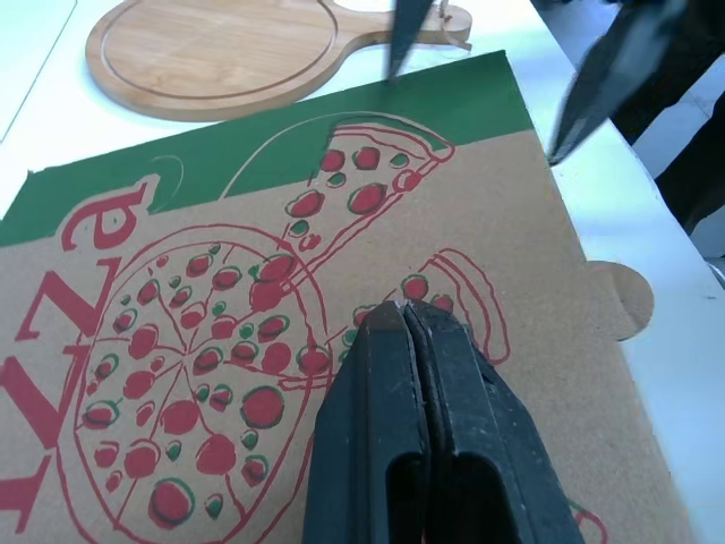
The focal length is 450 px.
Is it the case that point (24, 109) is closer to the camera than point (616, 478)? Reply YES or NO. NO
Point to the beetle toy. I can't find the beetle toy in this picture.
